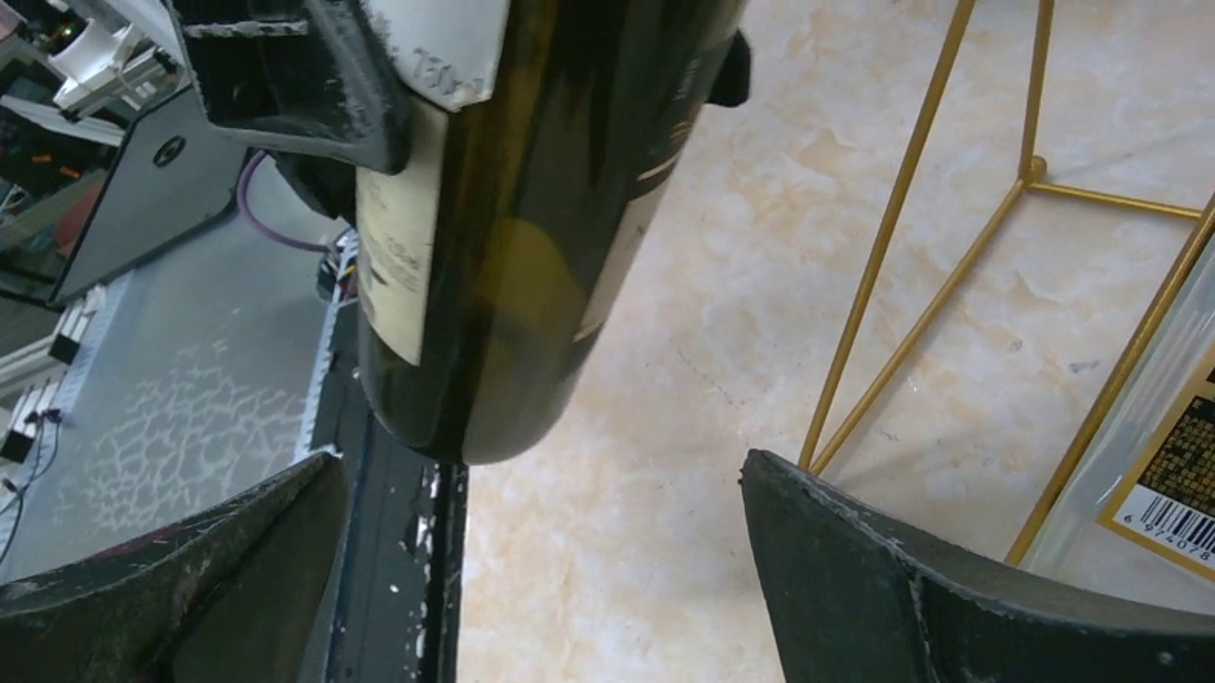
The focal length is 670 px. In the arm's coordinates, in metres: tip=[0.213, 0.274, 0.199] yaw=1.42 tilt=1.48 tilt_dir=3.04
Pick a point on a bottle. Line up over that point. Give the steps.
Bottle: at (504, 227)
Spot straight below the gripper: (732, 643)
Gap right in the image ≈ 0.009 m, after correcting for the viewing angle (in raw pixels, the point is left of the landing spot)
Gap up in the image ≈ 0.034 m
Image right, in the arm's axes = (cos(yaw), sin(yaw)) = (cos(1.42), sin(1.42)) = (0.150, 0.989)
Image up, in the arm's axes = (-sin(yaw), cos(yaw)) = (-0.989, 0.150)
Move = gap right · image right + gap up · image up = 0.009 · (0.150, 0.989) + 0.034 · (-0.989, 0.150) = (-0.032, 0.014) m
Target = tip + move = (0.213, 0.274) + (-0.032, 0.014) = (0.181, 0.288) m
Length of the move = √((-0.032)² + 0.014²) = 0.035 m
Lined up before the move (within 0.02 m)? 0.035 ≥ 0.02, so no
